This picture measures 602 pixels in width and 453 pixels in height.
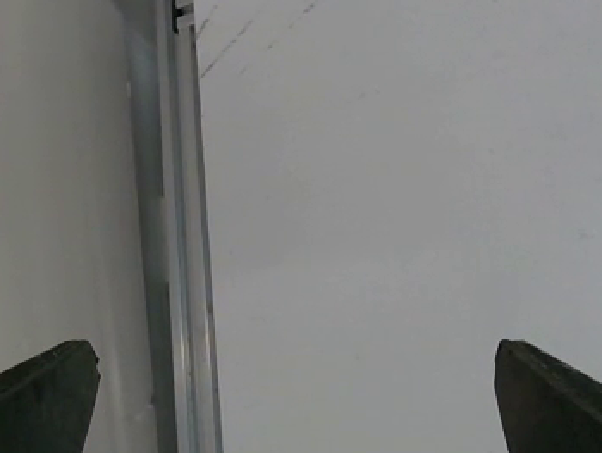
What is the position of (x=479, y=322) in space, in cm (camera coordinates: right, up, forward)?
(10.9, -5.9, 40.5)

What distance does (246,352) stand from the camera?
0.46 m

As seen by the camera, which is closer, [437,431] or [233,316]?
[437,431]

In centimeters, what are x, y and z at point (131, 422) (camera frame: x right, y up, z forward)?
(-12.9, -14.9, 50.3)

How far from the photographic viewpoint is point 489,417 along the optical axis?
1.282 ft

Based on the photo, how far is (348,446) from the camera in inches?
16.43

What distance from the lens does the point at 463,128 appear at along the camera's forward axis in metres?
0.43

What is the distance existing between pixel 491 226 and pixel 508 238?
1.3cm

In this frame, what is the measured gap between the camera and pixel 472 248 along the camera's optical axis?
1.367ft

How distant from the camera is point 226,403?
0.45 metres

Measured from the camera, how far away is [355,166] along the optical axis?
17.98 inches

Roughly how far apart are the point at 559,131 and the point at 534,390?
1.070 ft

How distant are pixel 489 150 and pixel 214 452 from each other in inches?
10.75

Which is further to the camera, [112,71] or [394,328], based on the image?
[112,71]

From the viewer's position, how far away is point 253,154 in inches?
19.19

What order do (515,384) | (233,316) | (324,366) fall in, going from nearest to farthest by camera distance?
(515,384) < (324,366) < (233,316)

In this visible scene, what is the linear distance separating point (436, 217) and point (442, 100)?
78 mm

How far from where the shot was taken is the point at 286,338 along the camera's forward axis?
448 millimetres

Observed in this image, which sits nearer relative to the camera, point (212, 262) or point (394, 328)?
point (394, 328)

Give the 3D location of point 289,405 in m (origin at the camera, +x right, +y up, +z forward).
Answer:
(-0.007, -0.118, 0.438)

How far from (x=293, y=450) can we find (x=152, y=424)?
5.78 inches

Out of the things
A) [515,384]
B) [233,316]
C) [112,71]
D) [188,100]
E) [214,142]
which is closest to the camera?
[515,384]

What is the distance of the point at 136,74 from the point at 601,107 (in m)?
0.39
